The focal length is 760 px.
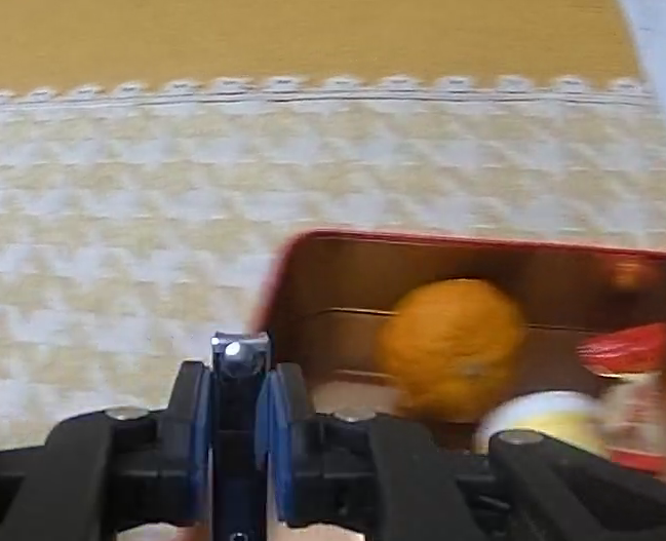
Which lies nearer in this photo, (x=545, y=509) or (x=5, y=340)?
(x=545, y=509)

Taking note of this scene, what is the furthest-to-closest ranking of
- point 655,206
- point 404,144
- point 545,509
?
1. point 404,144
2. point 655,206
3. point 545,509

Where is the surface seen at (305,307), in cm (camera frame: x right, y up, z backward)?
(-1.1, -1.5, -31.9)

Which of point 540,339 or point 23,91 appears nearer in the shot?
point 540,339

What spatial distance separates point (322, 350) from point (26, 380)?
0.142 meters

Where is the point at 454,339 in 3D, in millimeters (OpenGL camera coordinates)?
(42, -24, -263)

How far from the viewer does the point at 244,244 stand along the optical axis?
38.1 cm

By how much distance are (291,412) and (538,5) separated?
1.507 feet

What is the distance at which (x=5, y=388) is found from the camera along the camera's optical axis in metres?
0.337

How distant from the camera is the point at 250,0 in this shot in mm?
538

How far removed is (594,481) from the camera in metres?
0.084

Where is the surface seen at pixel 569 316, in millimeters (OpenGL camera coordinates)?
(97, -20, -302)

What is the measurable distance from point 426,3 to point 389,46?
0.057 meters

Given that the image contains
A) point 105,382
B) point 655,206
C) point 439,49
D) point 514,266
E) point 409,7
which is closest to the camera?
point 514,266

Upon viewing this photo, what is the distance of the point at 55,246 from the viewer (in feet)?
1.302

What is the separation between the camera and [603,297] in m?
0.290

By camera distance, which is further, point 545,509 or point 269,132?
point 269,132

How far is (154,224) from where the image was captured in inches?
15.72

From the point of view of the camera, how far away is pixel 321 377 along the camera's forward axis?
1.061 ft

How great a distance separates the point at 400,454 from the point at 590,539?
28mm

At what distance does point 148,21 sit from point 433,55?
222 millimetres

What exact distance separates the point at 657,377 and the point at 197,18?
0.408m

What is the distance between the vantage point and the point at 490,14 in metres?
0.489
